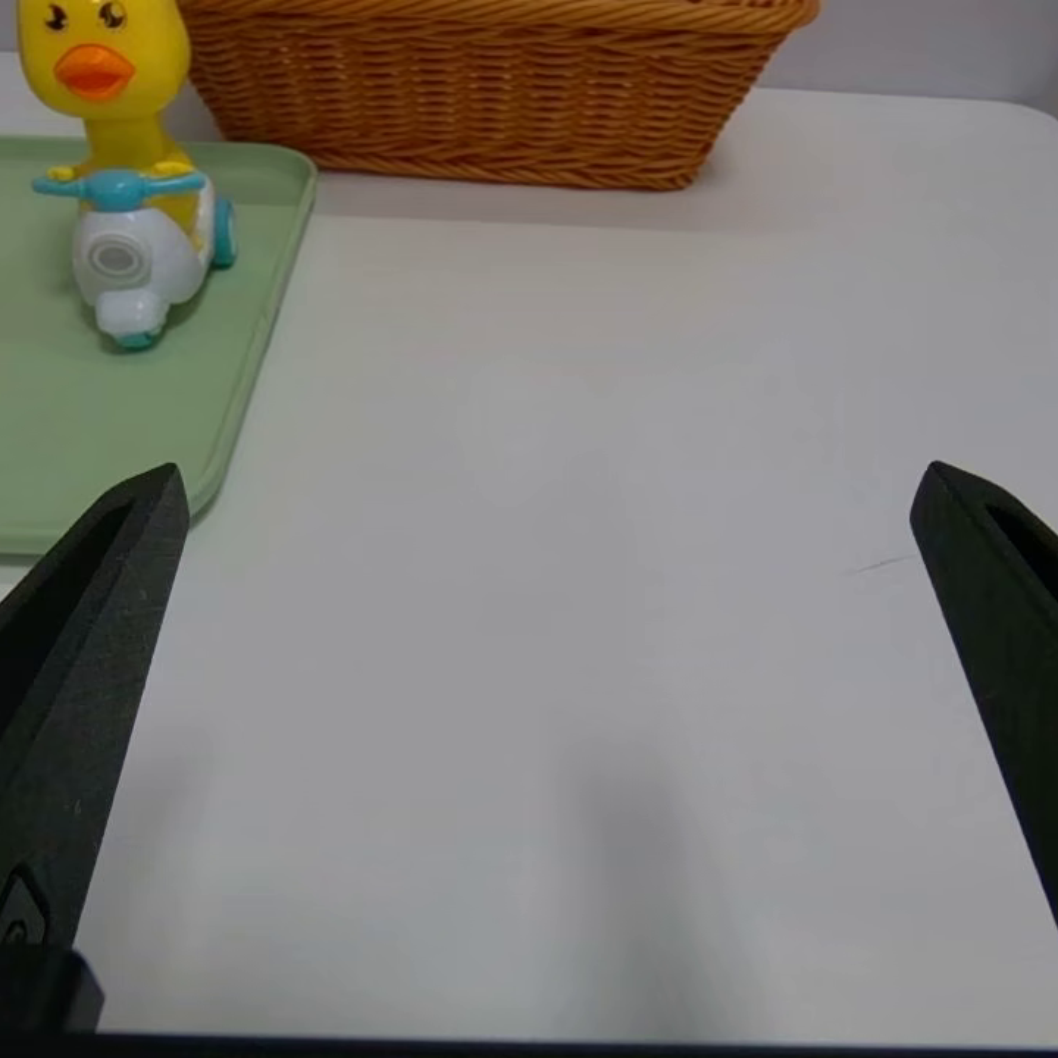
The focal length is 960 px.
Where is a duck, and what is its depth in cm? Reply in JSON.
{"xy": [100, 46], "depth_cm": 28.1}
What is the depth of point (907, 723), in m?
0.23
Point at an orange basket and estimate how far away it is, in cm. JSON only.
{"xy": [578, 93], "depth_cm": 40.6}
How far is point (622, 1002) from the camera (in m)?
0.18
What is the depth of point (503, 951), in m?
0.19
